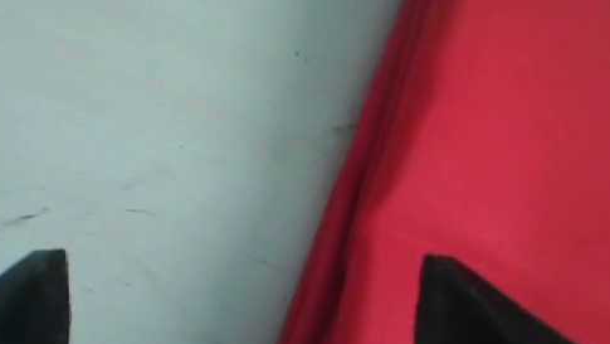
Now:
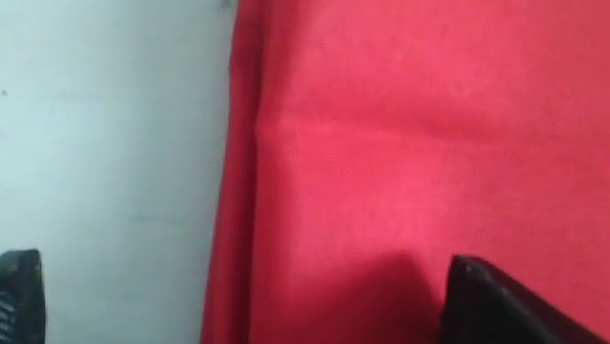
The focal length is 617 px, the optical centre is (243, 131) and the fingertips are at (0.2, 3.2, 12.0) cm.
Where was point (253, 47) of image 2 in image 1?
[359, 166]
